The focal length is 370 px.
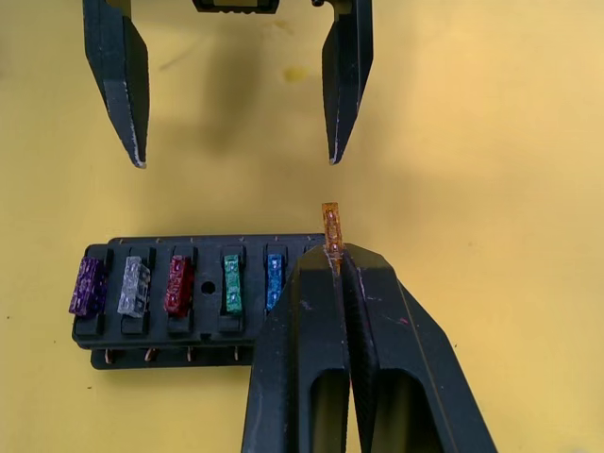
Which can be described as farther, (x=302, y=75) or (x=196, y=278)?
(x=302, y=75)

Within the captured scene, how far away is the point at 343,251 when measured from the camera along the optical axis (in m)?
0.09

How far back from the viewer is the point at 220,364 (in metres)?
0.13

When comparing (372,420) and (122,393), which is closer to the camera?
(372,420)

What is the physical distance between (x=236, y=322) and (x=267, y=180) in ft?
0.23

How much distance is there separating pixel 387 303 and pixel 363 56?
102mm

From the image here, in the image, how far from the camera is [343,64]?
13.4 centimetres

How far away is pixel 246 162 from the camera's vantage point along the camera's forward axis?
0.561 feet

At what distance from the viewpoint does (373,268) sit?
7.8 cm

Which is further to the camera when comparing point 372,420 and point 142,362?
point 142,362

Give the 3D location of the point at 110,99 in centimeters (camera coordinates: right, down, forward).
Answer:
(-6.6, -4.4, 12.5)

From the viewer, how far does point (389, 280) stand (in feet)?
0.24

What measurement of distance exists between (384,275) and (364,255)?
0.47 inches

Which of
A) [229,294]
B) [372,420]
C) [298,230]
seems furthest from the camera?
[298,230]

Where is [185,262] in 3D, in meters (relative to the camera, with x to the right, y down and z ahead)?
(-0.039, 0.012, 0.123)

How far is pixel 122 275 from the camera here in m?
0.13

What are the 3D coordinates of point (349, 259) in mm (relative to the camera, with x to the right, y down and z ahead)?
(11, 8, 86)

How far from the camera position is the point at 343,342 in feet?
0.20

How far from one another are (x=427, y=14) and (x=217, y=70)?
12.5 cm

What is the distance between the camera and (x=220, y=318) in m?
0.12

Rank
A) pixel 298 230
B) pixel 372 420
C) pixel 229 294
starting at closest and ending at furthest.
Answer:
pixel 372 420 < pixel 229 294 < pixel 298 230

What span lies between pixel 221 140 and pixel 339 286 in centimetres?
12.2

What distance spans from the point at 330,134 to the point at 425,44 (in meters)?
0.10
